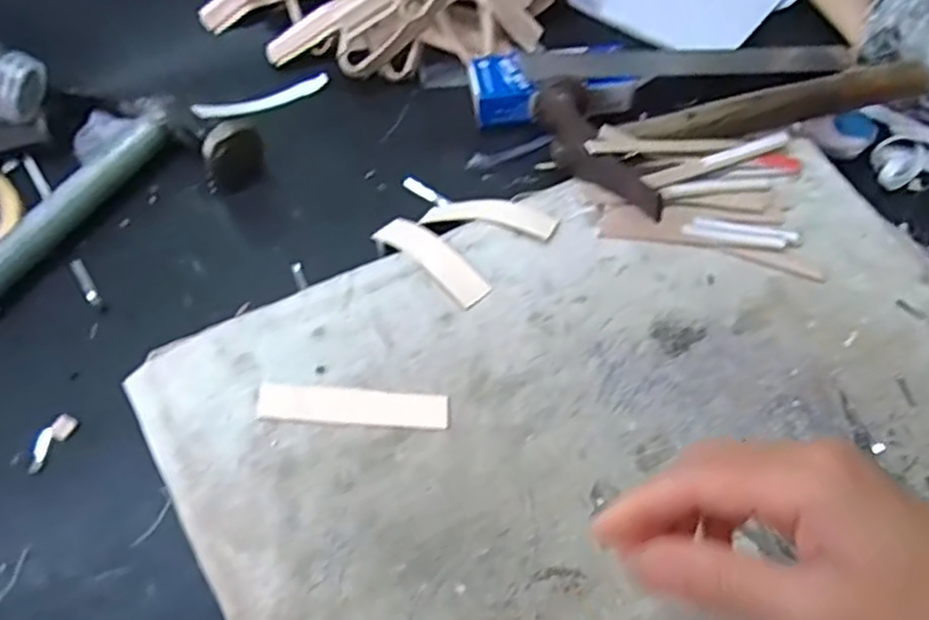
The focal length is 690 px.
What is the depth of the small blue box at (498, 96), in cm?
45.0
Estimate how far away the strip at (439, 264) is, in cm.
37.9
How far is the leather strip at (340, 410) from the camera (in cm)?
33.0
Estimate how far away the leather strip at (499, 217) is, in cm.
39.3
